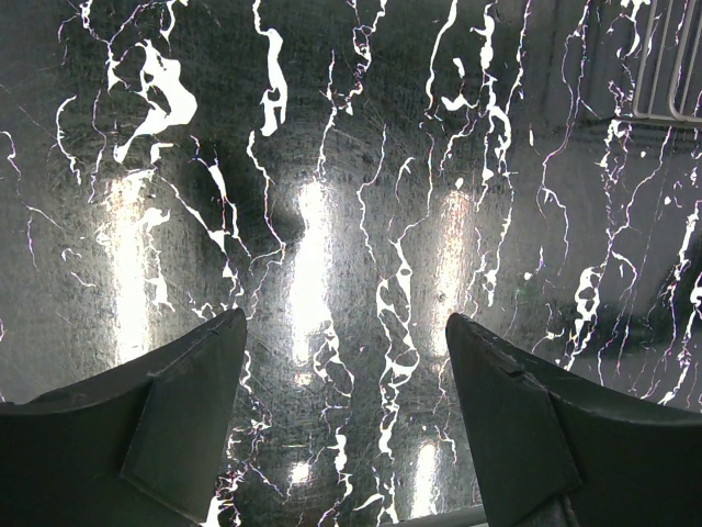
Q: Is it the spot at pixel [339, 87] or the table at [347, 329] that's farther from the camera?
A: the table at [347, 329]
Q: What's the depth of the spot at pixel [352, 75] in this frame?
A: about 23.4 cm
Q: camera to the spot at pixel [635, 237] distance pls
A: about 33.1 cm
